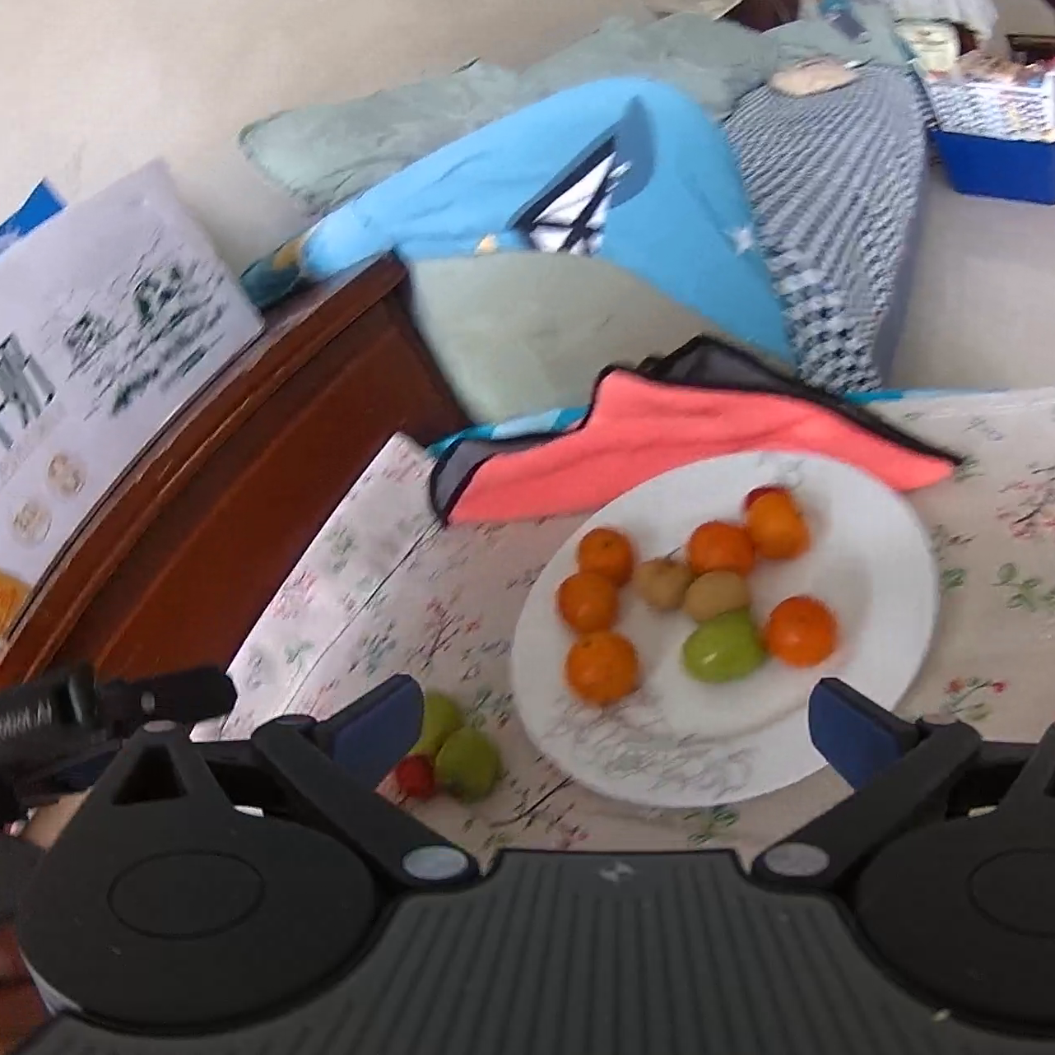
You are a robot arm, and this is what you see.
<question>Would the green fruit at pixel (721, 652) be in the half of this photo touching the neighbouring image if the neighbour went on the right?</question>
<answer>Yes.</answer>
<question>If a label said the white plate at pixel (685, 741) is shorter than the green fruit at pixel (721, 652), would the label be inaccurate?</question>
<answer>Yes.</answer>
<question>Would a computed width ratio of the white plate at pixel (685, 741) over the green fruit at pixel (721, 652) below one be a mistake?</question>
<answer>Yes.</answer>
